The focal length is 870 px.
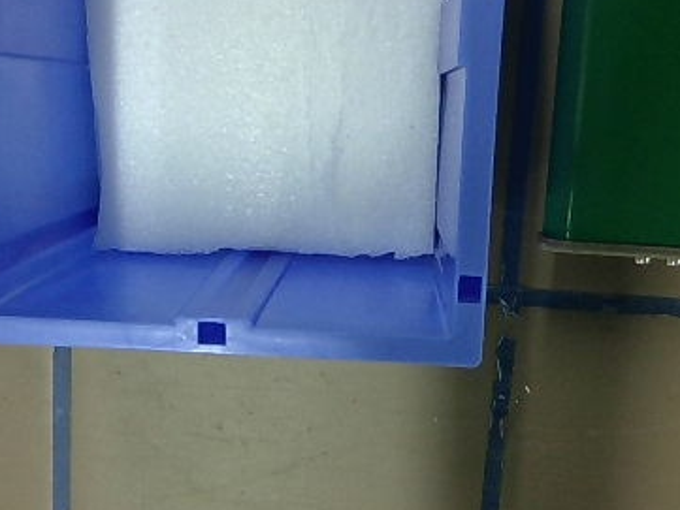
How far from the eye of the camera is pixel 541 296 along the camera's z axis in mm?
455

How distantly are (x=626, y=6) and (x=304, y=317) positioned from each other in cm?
18.2

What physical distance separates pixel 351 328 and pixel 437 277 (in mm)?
78

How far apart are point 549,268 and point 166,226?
19.5 centimetres

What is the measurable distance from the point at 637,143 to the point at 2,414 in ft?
1.179

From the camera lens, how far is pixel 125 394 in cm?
47.8

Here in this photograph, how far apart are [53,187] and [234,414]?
0.535ft

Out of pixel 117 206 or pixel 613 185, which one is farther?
pixel 117 206

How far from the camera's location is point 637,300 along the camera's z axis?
1.485 ft

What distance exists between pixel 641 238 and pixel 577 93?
2.66 inches

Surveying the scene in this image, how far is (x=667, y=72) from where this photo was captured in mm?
361

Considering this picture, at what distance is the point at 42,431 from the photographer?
485 millimetres

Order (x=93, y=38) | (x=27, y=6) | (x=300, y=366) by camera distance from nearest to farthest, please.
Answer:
(x=27, y=6) → (x=93, y=38) → (x=300, y=366)

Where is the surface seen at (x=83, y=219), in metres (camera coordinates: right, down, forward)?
(-0.123, -0.017, 0.420)

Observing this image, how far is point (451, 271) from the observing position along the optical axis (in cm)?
33.5

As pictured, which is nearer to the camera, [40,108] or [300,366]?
[40,108]

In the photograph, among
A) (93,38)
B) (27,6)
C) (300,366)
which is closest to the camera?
(27,6)

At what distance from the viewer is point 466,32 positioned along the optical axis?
0.980ft

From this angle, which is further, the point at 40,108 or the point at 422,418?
the point at 422,418

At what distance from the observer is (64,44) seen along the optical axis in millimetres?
391

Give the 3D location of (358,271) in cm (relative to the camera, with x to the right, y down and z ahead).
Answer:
(0.9, 0.8, 40.7)

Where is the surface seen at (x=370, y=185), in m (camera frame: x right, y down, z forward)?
(0.014, -0.033, 0.416)

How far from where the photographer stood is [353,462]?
47.8 centimetres
